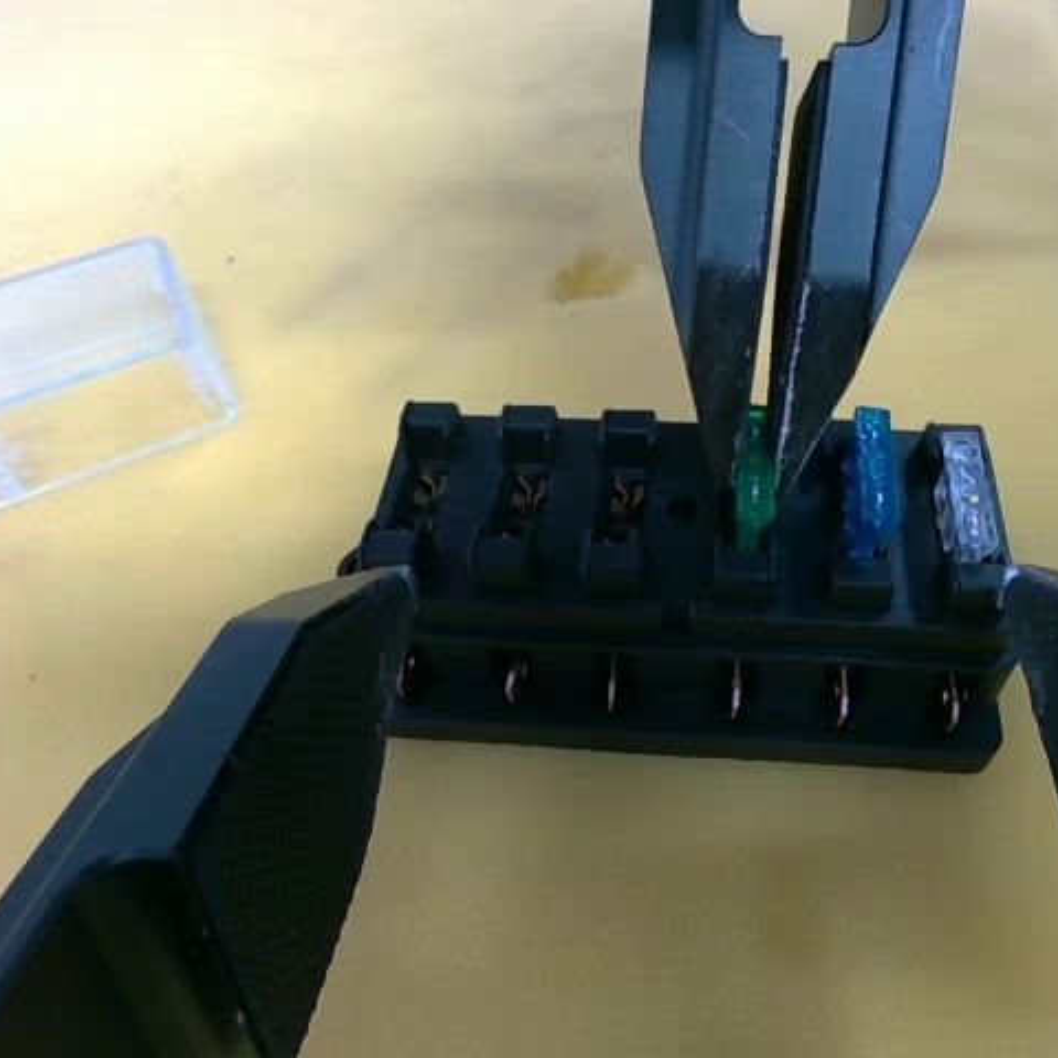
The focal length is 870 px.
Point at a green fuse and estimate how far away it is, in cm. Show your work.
Position in the image: (754, 486)
Opposite edges: (757, 408), (757, 547)
Span in pixels = 547 - 408 = 139 px
Actual span: about 1.7 cm
Distance from the camera = focal length * actual span / span in pixels = 870 * 1.7 / 139 = 10.6 cm
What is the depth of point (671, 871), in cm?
11.1
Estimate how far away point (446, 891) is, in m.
0.110
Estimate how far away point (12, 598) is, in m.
0.140
